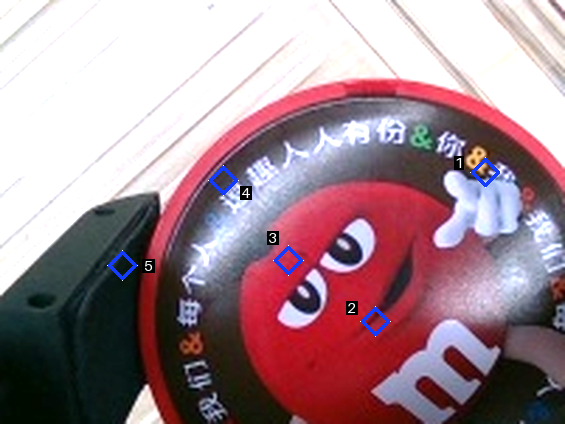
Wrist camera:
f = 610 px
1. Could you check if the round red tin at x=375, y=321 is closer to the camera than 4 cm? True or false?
False
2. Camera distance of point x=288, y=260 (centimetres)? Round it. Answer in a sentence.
Point x=288, y=260 has a depth from the camera of 7 cm.
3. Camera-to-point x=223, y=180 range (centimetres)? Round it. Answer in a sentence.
The distance from the camera to point x=223, y=180 is 8 cm.
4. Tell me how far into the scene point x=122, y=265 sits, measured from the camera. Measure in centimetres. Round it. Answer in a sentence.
Point x=122, y=265 is at a depth of 8 cm.
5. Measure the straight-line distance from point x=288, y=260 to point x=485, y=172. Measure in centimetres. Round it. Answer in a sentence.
Taking depth into account, point x=288, y=260 and point x=485, y=172 are 3 cm apart.
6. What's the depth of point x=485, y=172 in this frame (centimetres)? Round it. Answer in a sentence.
From the viewpoint of this photo, point x=485, y=172 is 7 cm away.
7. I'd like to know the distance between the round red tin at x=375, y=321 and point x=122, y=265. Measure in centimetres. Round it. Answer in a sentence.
The distance separating the round red tin at x=375, y=321 and point x=122, y=265 is roughly 3 cm.
